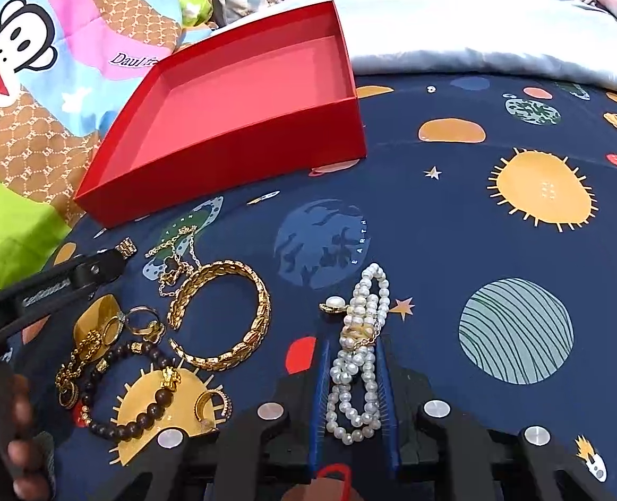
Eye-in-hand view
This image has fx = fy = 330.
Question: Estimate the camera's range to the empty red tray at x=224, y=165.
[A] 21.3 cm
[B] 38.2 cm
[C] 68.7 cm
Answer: [A] 21.3 cm

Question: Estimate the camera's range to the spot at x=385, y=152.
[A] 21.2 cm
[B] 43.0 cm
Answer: [A] 21.2 cm

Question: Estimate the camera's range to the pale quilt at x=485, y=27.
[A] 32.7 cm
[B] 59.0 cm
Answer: [A] 32.7 cm

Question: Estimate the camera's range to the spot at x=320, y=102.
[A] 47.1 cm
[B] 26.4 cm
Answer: [B] 26.4 cm

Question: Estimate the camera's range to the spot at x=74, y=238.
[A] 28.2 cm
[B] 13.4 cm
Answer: [A] 28.2 cm

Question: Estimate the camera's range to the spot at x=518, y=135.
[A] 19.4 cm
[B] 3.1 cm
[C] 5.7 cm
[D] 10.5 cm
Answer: [A] 19.4 cm

